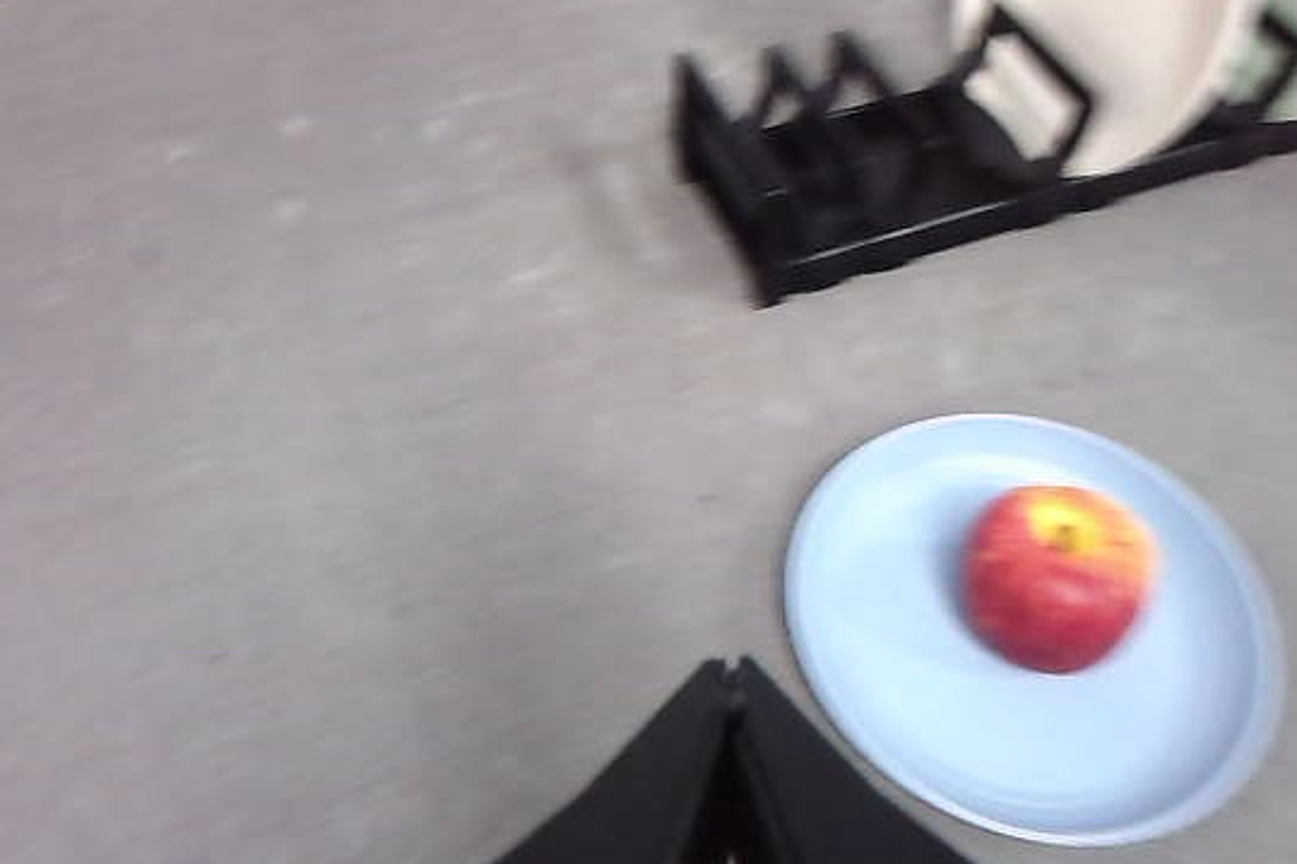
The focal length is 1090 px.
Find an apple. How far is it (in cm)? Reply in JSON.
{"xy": [1059, 566], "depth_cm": 43.1}
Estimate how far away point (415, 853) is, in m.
0.41
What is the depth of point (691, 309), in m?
0.57
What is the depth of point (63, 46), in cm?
66.8
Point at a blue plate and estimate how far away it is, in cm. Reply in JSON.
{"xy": [1108, 754], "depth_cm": 44.0}
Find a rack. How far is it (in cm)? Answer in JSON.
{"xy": [831, 193], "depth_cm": 59.8}
